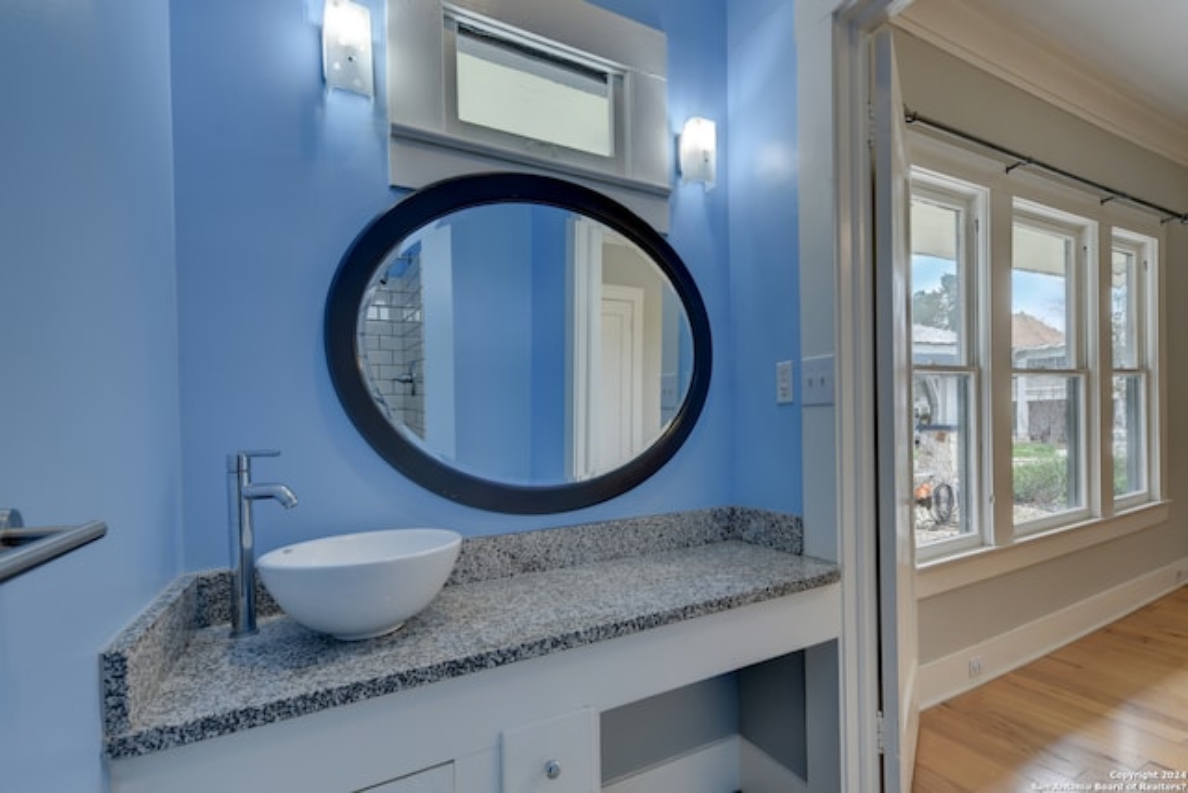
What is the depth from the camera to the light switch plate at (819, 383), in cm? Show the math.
Edges: (817, 355), (818, 406)
Real size across the view: about 13.1 cm
Size in pixels = sqrt((818 - 817)^2 + (406 - 355)^2) = 51 px
Focal length: about 550 px
Depth = focal length * real size / size in pixels = 550 * 13.1 / 51 = 141.3 cm
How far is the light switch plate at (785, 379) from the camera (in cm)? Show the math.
Edges: (785, 360), (784, 404)
Real size across the view: about 12.2 cm
Size in pixels = sqrt((785 - 784)^2 + (404 - 360)^2) = 44 px
Depth = focal length * real size / size in pixels = 550 * 12.2 / 44 = 152.5 cm
